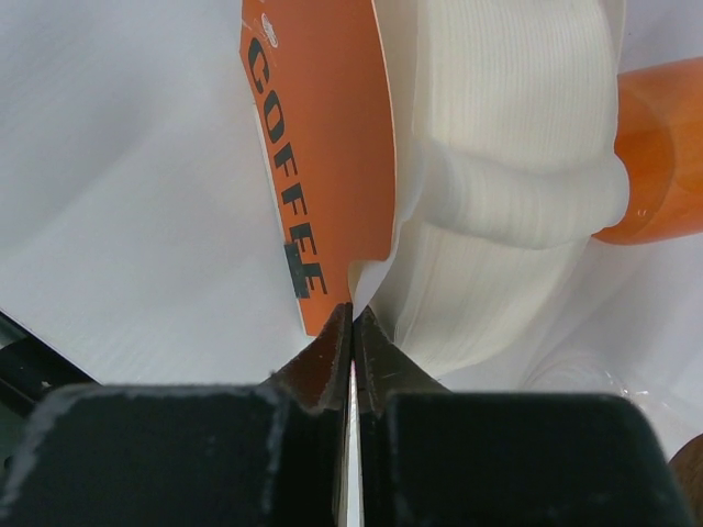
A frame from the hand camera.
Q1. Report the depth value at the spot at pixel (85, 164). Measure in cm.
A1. Depth: 16.8 cm.

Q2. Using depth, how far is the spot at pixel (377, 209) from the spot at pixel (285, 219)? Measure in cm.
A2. Looks like 7.5 cm.

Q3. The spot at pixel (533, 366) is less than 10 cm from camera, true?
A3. no

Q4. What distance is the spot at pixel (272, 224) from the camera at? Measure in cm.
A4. It's roughly 18.8 cm from the lens.

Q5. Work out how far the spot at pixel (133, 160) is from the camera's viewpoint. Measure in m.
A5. About 0.173 m from the camera.

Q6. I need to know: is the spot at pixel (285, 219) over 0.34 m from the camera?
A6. no

